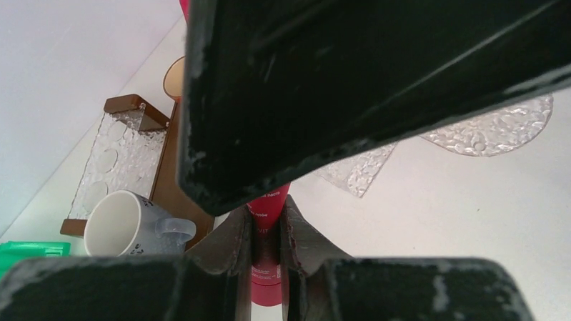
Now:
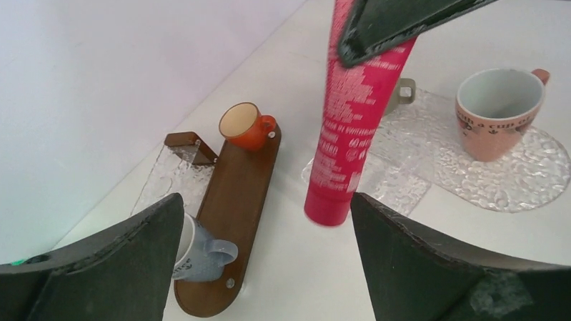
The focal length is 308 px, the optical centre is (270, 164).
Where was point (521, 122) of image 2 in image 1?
hidden
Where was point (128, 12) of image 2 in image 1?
out of view
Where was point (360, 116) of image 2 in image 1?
moved
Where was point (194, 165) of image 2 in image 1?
[145, 132]
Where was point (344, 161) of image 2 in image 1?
moved
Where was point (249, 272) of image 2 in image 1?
hidden
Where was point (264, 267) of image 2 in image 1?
hidden
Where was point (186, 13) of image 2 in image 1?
out of view
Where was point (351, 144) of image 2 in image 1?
moved
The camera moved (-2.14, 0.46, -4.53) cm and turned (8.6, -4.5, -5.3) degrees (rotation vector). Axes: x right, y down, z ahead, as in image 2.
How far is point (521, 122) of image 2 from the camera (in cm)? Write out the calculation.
In image 1: hidden, so can't triangulate
Depth by eye ≈ 27.6 cm
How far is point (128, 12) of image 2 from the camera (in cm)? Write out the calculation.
In image 1: out of view, so can't triangulate
Depth by eye ≈ 49.5 cm
